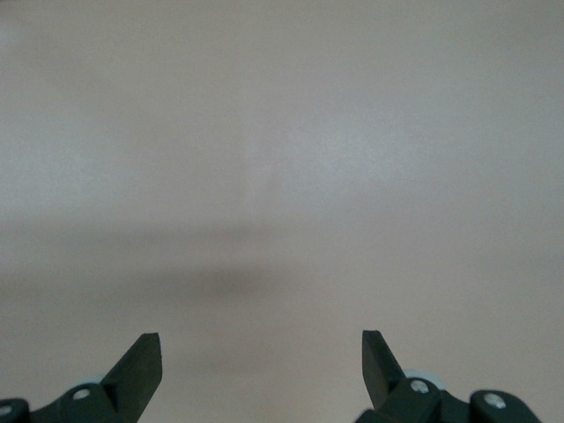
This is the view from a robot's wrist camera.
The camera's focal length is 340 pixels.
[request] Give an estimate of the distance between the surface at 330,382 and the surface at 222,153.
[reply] Somewhere around 0.439 meters.
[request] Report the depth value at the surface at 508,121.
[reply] It's roughly 0.550 meters from the lens.
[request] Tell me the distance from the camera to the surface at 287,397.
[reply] The surface at 287,397 sits about 0.602 meters away.
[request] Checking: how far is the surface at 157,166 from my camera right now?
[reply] Looks like 0.574 meters.
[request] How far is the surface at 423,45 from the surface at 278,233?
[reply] Just about 0.385 meters.
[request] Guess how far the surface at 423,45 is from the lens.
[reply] The camera is 0.544 meters from the surface at 423,45.
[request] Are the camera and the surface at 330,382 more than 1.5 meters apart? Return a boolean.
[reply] False
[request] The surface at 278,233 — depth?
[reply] The surface at 278,233 sits about 0.578 meters away.
